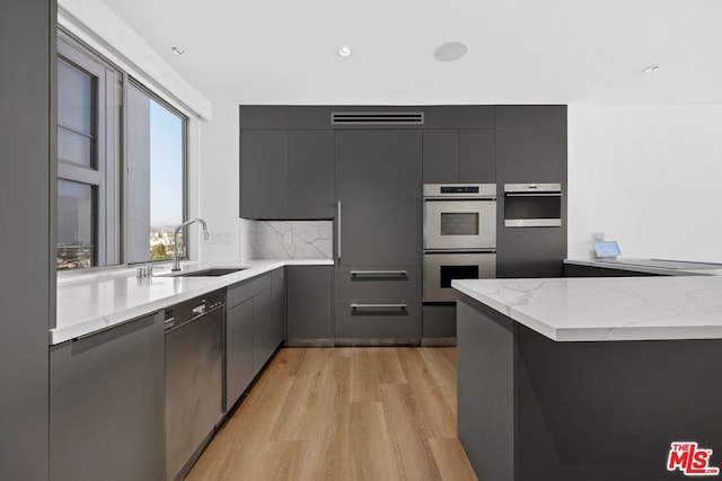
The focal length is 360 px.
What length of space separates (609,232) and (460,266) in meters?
1.66

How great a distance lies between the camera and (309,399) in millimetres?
2479

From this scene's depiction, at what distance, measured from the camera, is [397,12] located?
2.26 meters

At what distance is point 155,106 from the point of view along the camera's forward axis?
10.0 feet

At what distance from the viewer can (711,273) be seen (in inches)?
96.2

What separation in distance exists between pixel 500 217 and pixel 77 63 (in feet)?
11.9

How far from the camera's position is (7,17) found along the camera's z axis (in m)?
0.85

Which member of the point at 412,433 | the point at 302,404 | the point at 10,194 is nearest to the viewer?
the point at 10,194

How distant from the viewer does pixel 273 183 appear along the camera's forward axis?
146 inches

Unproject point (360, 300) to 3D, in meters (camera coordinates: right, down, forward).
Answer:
(-0.01, 0.61, 3.66)

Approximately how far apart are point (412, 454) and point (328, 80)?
2.91 meters

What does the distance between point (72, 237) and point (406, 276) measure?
2711 millimetres

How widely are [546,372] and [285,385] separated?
2.06 metres

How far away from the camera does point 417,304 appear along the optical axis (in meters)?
3.67

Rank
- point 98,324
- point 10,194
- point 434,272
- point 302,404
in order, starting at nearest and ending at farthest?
point 10,194 → point 98,324 → point 302,404 → point 434,272

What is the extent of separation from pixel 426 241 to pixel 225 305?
218 centimetres

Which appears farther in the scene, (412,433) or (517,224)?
(517,224)

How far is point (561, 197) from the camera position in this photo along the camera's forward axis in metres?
3.73

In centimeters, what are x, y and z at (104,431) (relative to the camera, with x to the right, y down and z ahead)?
(-80, 60, 112)

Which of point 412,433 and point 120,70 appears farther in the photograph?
point 120,70

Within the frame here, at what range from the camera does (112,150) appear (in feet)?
8.04

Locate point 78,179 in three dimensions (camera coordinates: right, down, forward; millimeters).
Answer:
(-1722, -371, 2174)
